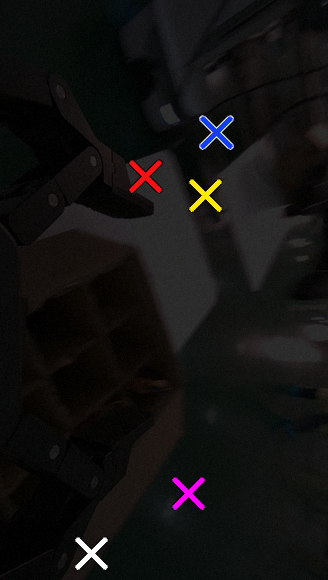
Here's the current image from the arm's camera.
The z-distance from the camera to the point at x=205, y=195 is 2.2 metres.
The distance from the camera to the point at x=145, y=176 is 0.9 metres.
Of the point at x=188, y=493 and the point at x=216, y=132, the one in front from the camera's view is the point at x=188, y=493.
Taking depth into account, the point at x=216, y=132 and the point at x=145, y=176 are 1.9 metres apart.
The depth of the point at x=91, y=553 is 0.4 metres.
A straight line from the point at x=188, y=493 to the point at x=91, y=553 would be 1.8 metres long.
